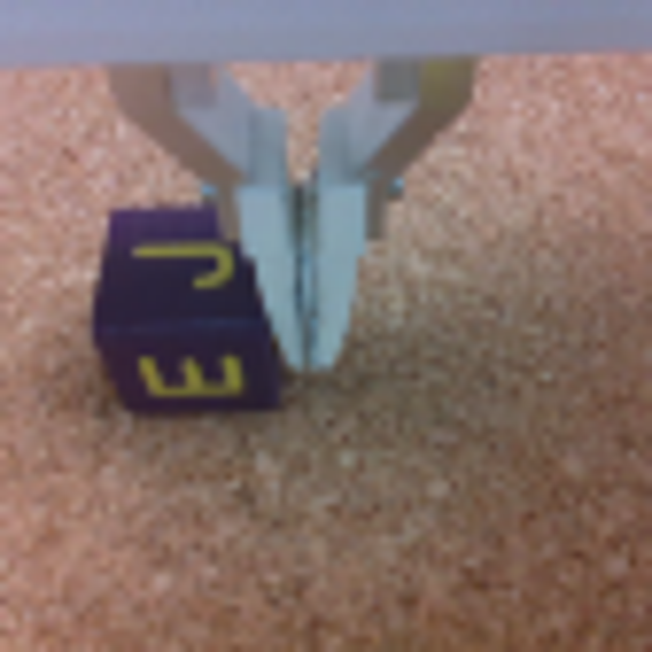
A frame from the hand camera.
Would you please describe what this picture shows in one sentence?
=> A closed metallic-looking gripper is beside a dark purple block with yellow letters on a speckled brown, cork-like surface.
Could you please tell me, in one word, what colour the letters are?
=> Yellow
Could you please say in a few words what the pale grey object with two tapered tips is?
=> A robot gripper
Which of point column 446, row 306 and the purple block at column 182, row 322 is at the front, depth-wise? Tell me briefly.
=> That's point column 446, row 306.
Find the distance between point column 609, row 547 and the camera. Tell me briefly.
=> It's 0.170 meters away.
